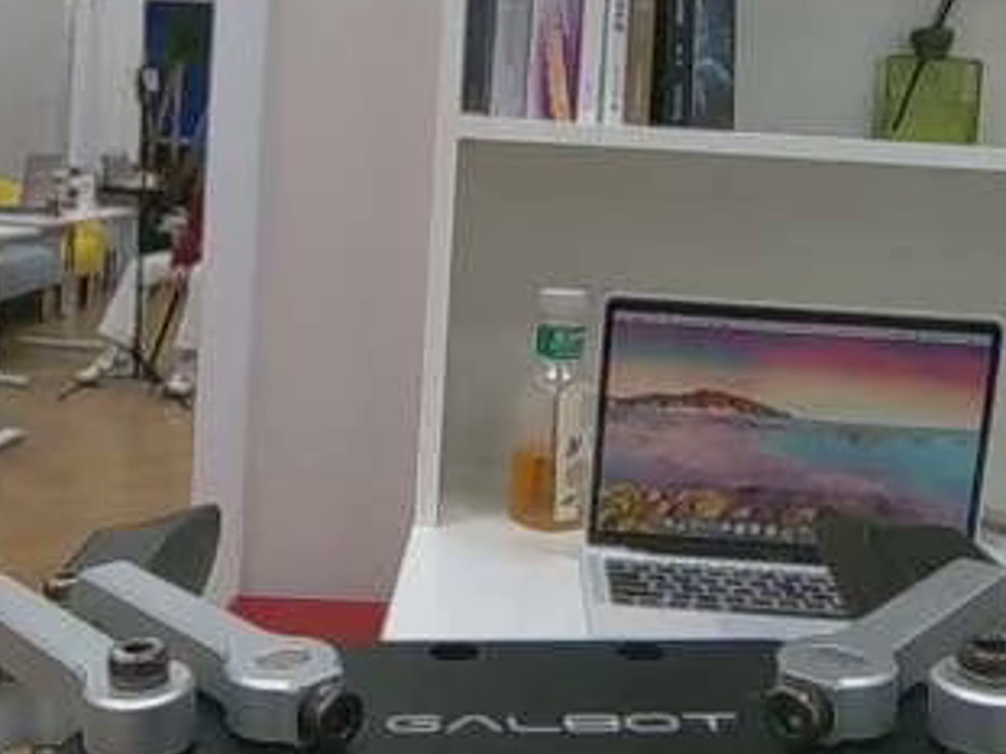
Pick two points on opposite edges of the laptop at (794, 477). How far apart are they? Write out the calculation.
Real size ≈ 29.2 cm
Opposite edges: (595, 465), (980, 489)
Apparent size = √((980 - 595)² + (489 - 465)²) = 386 px
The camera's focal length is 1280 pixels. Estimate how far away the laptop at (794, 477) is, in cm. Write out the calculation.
Depth = focal length × real size / apparent size = 1280 × 29.2 / 386 = 96.8 cm
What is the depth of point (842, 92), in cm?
125.8
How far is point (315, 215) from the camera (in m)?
1.301
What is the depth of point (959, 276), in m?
1.266
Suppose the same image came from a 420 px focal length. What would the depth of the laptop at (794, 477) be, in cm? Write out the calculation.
Depth = focal length × real size / apparent size = 420 × 29.2 / 386 = 31.8 cm
